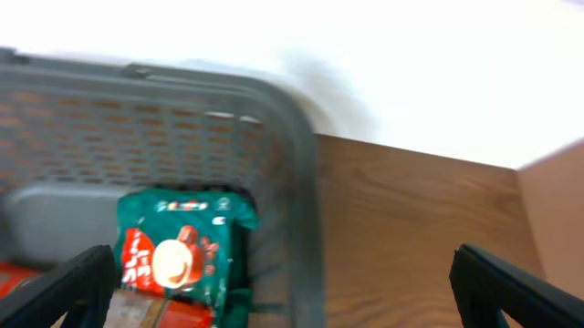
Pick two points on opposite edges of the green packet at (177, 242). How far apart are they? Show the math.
True span ≈ 12.8 cm
Endpoints: (162, 295), (193, 192)
Apparent span = √((193 − 162)² + (295 − 192)²) = 108 px
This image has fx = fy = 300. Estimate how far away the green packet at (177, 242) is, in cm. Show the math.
Distance = focal length × true span ÷ apparent span = 300 × 12.8 ÷ 108 = 35.6 cm
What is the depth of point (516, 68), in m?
0.42
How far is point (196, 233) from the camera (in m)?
0.36
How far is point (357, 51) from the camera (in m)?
0.42
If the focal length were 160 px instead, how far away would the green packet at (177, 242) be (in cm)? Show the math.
Distance = focal length × true span ÷ apparent span = 160 × 12.8 ÷ 108 = 19.0 cm
